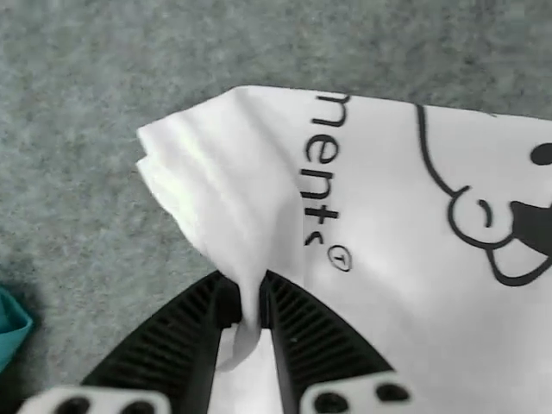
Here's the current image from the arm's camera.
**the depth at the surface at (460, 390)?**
15.2 centimetres.

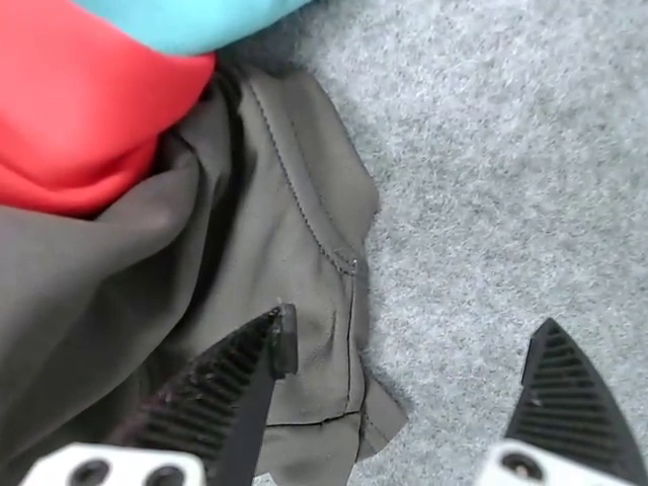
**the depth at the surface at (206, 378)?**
9.6 centimetres.

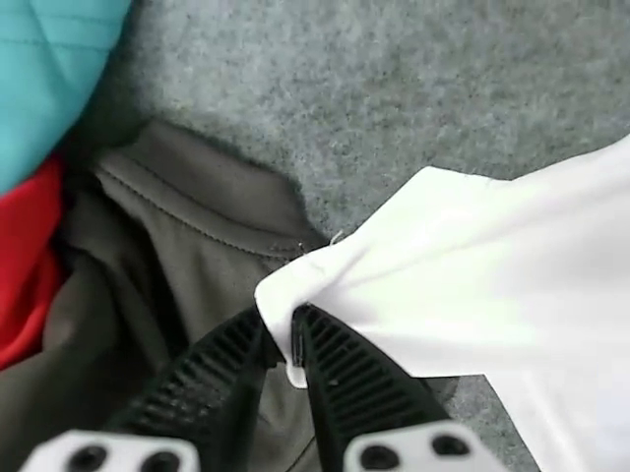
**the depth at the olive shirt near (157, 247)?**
12.8 centimetres.

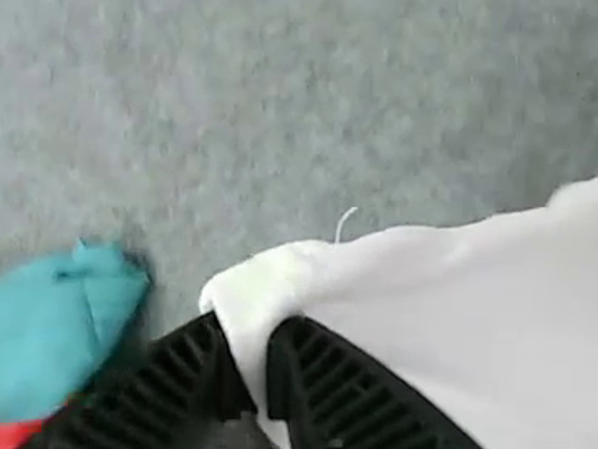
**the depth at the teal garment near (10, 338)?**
31.0 centimetres.

